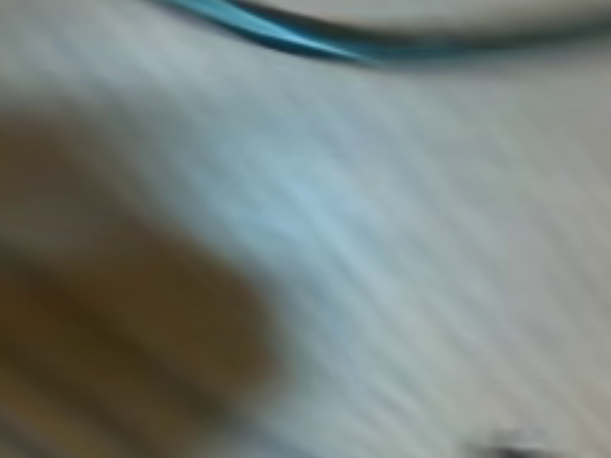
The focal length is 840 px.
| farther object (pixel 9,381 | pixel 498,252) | Pixel 498,252 |
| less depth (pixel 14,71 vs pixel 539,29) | Pixel 14,71 |
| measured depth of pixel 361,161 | 0.120 meters |
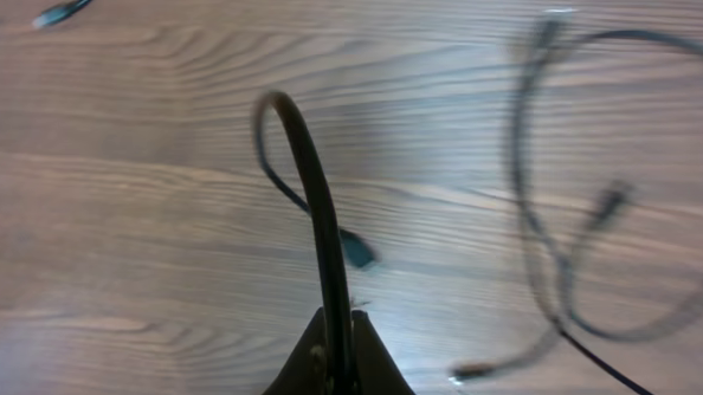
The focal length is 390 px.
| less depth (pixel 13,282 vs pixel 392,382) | Pixel 392,382 |
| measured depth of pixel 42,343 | 0.399 meters |
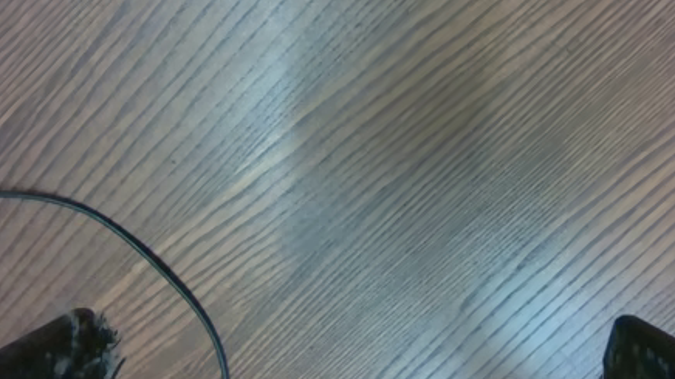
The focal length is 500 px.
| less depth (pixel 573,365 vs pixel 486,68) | Pixel 486,68 |
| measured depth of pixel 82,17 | 0.301 meters |
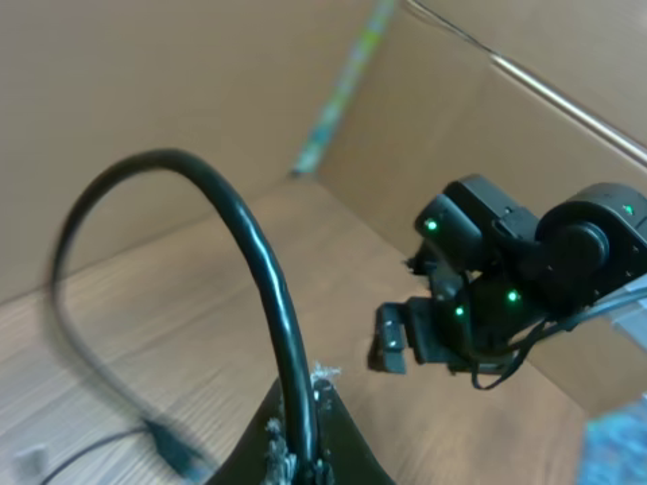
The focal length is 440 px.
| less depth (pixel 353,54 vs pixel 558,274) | Pixel 558,274 |
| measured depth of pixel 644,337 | 0.289 meters |
